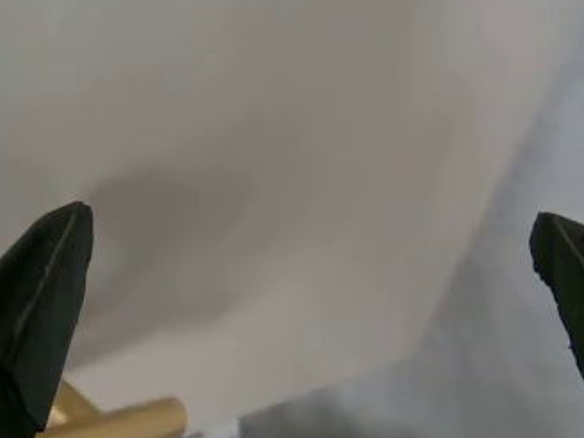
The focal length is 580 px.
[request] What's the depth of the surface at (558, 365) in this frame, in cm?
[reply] It's 62.0 centimetres away.
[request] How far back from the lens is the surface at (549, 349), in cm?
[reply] The depth is 62.6 centimetres.
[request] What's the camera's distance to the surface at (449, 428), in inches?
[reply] Close to 25.7 inches.
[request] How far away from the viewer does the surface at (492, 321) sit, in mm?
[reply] I'd estimate 655 millimetres.
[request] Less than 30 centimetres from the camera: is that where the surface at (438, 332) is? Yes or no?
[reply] no
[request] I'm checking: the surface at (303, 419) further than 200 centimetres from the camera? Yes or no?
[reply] no
